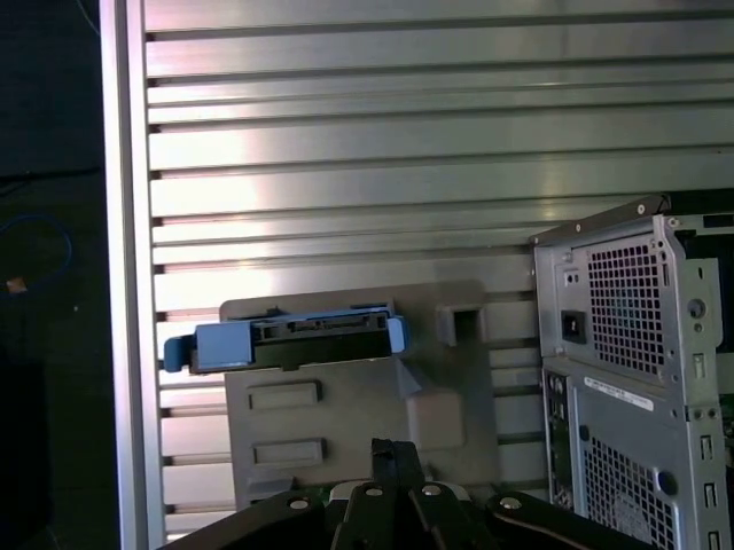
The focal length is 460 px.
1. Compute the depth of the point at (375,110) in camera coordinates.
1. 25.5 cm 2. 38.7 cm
2
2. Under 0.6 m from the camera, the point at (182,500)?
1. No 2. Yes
2
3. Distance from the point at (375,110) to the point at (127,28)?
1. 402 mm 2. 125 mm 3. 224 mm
3
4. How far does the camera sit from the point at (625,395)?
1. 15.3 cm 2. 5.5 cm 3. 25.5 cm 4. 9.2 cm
3
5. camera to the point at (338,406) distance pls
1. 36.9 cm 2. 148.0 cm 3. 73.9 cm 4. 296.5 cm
1
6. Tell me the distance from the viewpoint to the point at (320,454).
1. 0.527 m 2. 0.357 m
2
